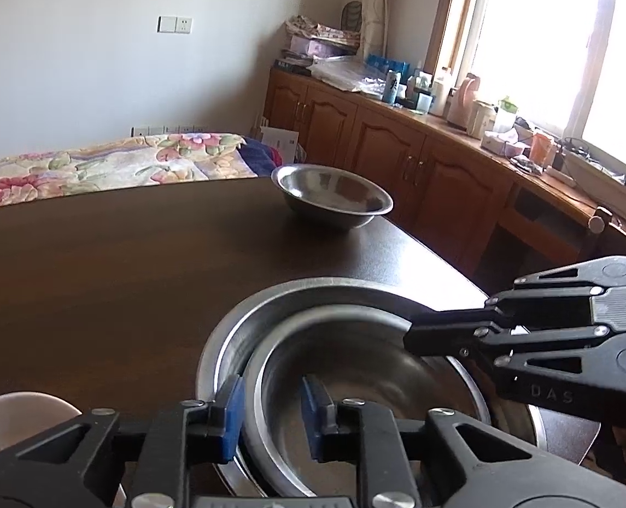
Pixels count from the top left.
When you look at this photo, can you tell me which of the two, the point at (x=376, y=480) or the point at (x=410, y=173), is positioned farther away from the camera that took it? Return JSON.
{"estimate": "point at (x=410, y=173)"}
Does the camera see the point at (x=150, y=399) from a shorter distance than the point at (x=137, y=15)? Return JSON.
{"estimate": true}
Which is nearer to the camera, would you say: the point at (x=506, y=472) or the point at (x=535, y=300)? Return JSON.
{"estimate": "point at (x=506, y=472)"}
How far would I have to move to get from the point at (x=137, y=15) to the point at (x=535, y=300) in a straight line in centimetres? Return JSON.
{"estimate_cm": 206.0}
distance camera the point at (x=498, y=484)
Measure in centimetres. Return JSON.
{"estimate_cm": 6.0}
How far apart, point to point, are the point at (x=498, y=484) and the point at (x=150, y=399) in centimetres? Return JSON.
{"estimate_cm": 19.7}
